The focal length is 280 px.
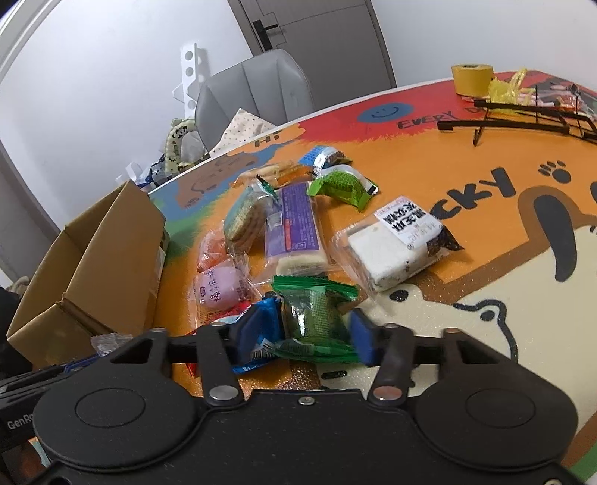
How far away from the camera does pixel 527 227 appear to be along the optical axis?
0.17 m

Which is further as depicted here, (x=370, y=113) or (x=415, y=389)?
(x=370, y=113)

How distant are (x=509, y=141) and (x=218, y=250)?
347 millimetres

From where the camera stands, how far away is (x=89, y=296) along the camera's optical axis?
0.16 meters

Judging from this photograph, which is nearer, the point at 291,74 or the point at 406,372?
the point at 406,372

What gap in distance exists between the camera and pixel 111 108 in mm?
1522

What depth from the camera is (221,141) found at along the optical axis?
3.178 ft

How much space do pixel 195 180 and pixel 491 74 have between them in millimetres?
567

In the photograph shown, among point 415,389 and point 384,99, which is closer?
point 415,389

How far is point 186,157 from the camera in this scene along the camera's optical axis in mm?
1627

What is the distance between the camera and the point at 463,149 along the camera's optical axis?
0.866 ft

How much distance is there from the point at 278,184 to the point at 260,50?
5.701ft

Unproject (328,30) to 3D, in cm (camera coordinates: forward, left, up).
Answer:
(143.5, -14.9, 143.4)

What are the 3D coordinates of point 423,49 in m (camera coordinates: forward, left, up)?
(1.077, -0.603, 1.012)

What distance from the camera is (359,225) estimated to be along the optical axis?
0.650ft

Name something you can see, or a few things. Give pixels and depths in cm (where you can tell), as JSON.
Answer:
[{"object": "purple-labelled cake", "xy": [297, 231], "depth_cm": 21.5}, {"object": "green packet", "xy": [308, 315], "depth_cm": 14.6}, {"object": "box", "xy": [108, 269], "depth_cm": 19.4}, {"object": "round cracker pack", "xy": [243, 218], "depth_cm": 24.1}, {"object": "purple bun", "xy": [220, 287], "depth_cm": 20.7}, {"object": "blue packet", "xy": [258, 354]}]

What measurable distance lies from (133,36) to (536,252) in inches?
88.82

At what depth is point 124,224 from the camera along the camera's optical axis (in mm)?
239
